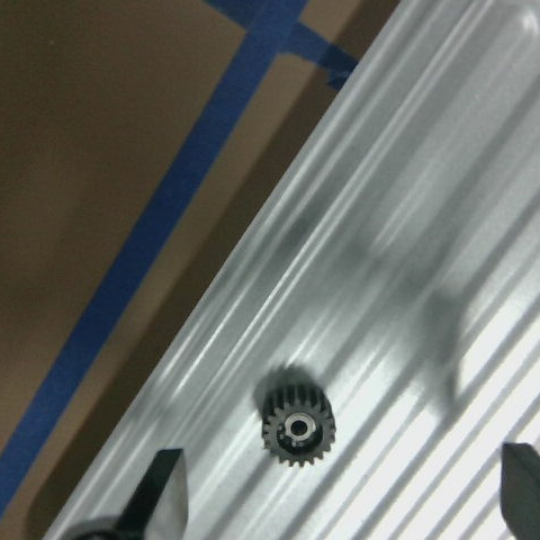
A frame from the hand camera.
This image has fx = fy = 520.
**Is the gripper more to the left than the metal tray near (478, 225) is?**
yes

